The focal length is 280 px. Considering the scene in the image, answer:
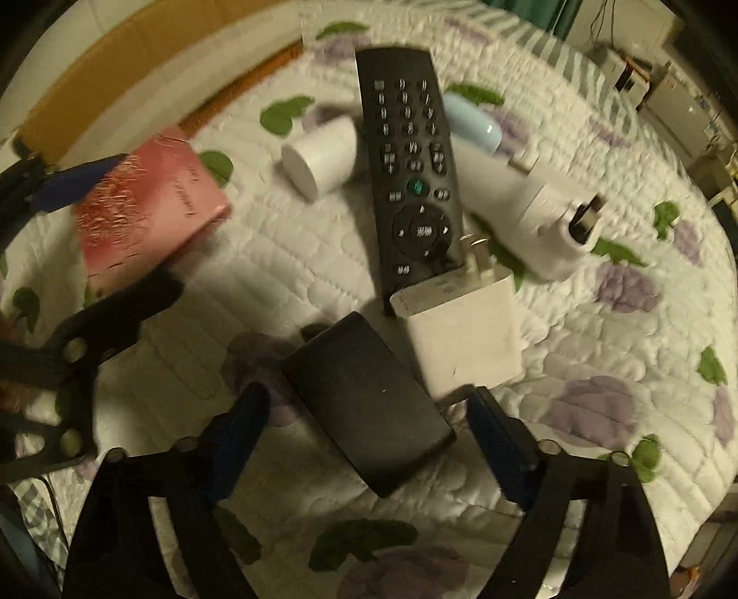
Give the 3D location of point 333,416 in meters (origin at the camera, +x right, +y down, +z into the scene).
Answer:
(-0.012, 0.037, 0.092)

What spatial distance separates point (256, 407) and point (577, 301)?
0.163 meters

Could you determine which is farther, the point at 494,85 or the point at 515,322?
the point at 494,85

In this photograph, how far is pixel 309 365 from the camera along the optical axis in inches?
3.81

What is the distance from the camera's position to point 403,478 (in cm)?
8.7

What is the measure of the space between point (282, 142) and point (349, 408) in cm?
14.9

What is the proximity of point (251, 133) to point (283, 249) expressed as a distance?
9.1 cm

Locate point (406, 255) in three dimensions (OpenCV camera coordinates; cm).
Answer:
(1.6, -2.3, 12.2)

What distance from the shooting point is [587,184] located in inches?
5.58

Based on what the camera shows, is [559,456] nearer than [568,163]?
Yes

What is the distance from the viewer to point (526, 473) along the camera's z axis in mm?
62

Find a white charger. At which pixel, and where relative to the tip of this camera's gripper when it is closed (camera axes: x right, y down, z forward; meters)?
(461,336), offset (0.033, -0.026, -0.028)

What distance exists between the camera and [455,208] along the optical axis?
0.119 m

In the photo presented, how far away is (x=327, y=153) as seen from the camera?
0.118 meters

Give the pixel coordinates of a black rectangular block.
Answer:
(369,405)

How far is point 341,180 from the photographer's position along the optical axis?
132mm

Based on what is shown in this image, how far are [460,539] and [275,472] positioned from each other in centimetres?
8.5

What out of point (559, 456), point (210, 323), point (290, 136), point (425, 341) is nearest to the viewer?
point (559, 456)

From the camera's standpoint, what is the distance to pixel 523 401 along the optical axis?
0.110m
